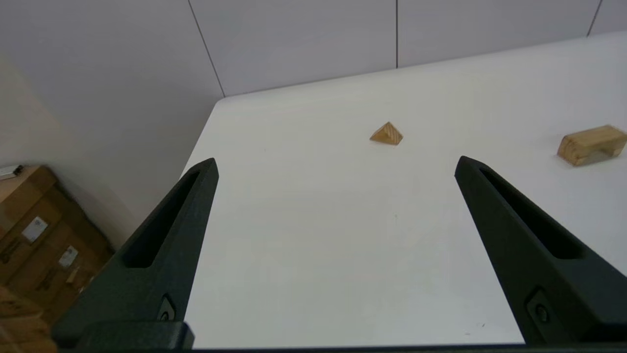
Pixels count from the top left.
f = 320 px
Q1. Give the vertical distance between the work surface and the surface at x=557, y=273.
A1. 224 millimetres

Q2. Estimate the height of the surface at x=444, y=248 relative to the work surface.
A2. 0 millimetres

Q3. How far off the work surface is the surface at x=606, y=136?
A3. 34 millimetres

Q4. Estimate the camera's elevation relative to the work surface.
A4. 294 millimetres

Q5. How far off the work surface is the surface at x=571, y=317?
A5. 221 millimetres

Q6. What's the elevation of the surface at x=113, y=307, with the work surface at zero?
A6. 240 millimetres

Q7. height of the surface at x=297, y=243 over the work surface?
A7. 0 millimetres

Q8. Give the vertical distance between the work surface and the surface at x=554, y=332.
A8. 213 millimetres

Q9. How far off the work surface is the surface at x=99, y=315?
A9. 241 millimetres

